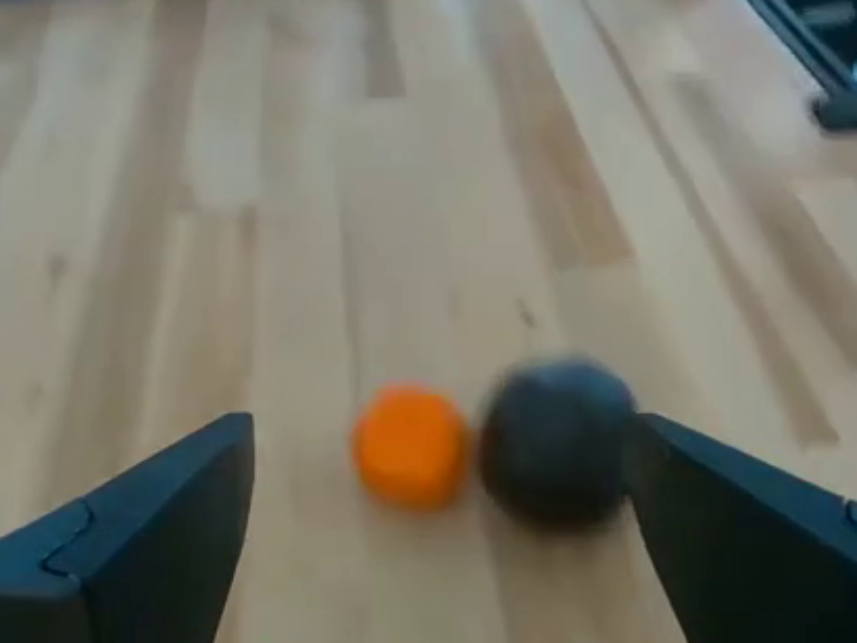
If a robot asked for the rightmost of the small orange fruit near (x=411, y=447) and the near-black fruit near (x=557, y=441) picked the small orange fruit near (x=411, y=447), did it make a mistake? Yes
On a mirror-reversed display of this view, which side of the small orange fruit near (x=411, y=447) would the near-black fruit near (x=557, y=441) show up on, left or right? Left
